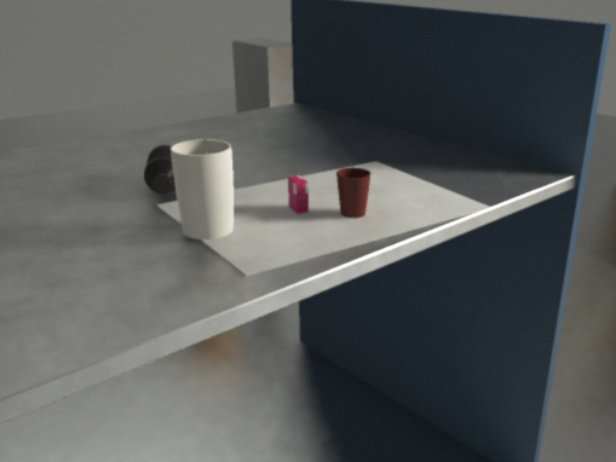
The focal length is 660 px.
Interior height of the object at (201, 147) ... 12.4 cm
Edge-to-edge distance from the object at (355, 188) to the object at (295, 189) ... 4.6 cm
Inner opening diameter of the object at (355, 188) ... 5.1 cm
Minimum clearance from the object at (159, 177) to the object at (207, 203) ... 11.8 cm
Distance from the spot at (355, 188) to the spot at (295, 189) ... 9.6 cm
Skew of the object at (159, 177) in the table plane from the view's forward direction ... 7 degrees
